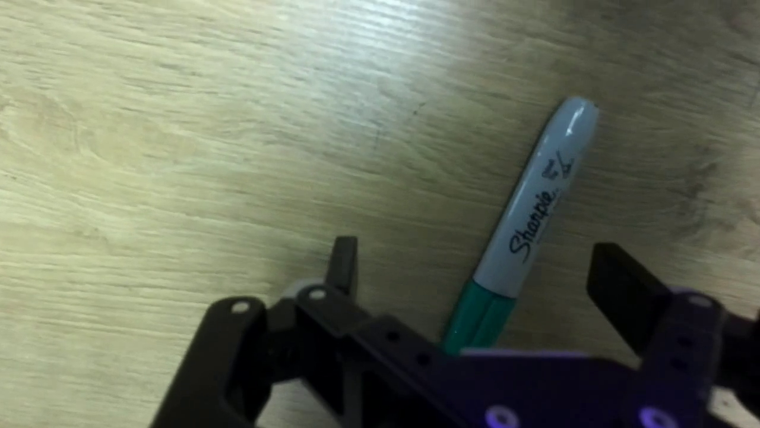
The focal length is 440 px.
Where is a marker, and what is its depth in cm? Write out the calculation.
Location: (484, 308)
Edges: (501, 218), (541, 238)
Apparent size = √((541 − 501)² + (238 − 218)²) = 45 px
True size ≈ 2.0 cm
Depth = focal length × true size / apparent size = 440 × 2.0 / 45 = 19.6 cm
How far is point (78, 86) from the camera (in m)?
0.182
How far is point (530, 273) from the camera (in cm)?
20.9
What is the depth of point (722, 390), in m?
0.229
